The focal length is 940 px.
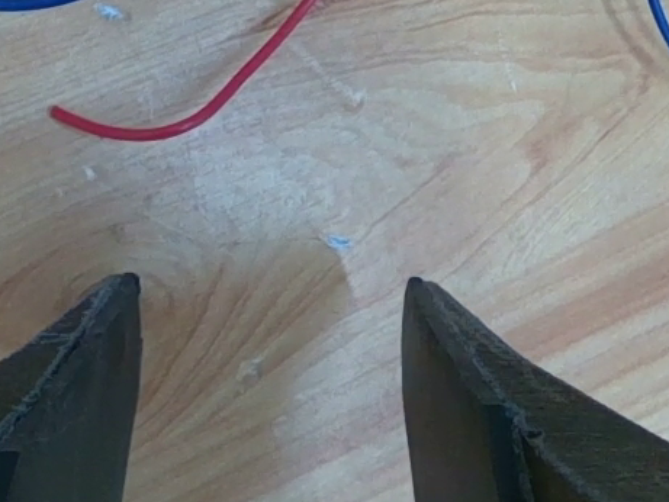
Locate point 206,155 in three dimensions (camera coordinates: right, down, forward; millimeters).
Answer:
(-21, -16, 156)

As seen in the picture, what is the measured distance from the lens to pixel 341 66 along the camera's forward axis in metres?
0.16

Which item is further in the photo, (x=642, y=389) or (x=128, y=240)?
(x=642, y=389)

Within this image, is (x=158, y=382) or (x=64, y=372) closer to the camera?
(x=64, y=372)

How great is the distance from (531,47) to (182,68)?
0.221 ft

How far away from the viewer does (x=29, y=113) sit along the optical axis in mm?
143

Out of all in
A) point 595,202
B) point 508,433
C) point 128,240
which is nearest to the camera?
point 508,433

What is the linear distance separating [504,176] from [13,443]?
0.386 ft

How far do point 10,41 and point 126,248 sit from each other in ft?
0.12

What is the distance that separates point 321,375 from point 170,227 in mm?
38

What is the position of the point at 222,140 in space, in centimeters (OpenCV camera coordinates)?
(-1.9, -1.9, 15.6)

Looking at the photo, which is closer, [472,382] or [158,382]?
[472,382]

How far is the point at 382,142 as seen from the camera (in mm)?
168

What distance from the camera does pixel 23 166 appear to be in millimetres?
144

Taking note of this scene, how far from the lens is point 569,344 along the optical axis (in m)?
0.19

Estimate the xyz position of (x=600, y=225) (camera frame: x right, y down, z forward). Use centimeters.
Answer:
(5.2, -0.5, 18.8)

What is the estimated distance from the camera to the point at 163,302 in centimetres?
15.6

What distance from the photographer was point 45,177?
0.15 metres

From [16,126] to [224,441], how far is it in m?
0.06

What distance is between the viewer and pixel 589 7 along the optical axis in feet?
0.59

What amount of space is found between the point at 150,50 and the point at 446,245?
0.07 meters

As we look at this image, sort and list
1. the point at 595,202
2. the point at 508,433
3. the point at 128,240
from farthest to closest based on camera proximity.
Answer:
the point at 595,202 > the point at 128,240 > the point at 508,433

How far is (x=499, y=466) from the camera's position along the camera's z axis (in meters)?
0.09
